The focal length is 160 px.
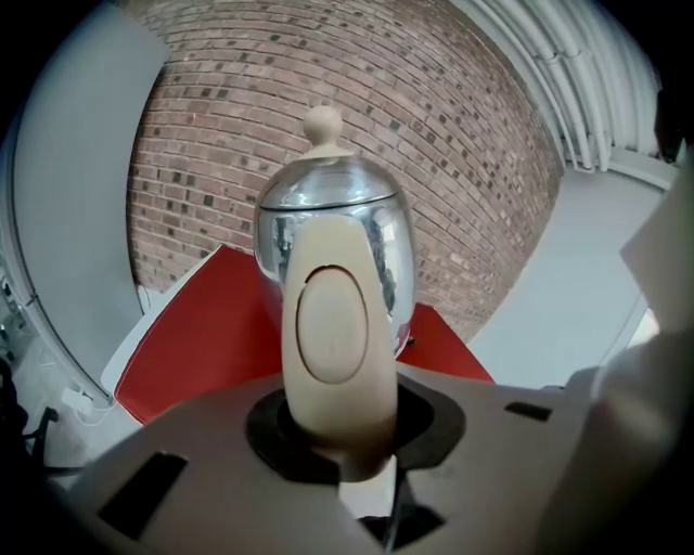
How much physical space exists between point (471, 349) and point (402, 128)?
194.1cm

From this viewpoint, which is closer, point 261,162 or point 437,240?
point 261,162

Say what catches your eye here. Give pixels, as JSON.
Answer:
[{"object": "kettle", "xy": [336, 228]}]

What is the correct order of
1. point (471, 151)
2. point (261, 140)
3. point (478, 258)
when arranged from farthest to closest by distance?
point (478, 258) > point (471, 151) > point (261, 140)

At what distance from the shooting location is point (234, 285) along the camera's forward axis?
17.13 inches

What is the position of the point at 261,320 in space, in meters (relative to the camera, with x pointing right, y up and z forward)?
(-0.223, -0.110, 0.383)

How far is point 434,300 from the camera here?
989mm

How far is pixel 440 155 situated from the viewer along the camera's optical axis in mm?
569

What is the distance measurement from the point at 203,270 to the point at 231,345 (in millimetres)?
296

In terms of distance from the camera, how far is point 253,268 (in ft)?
1.81

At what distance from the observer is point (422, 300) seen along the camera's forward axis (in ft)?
3.16

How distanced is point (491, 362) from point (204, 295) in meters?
2.09

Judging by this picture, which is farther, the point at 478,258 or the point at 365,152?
the point at 478,258

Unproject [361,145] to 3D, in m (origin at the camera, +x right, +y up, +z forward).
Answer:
(0.047, 0.494, 0.514)

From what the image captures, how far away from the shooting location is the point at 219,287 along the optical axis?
39.8 cm

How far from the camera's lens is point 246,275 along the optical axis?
0.50 meters

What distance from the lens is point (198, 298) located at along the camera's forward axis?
0.33 m

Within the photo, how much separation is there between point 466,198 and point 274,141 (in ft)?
2.97
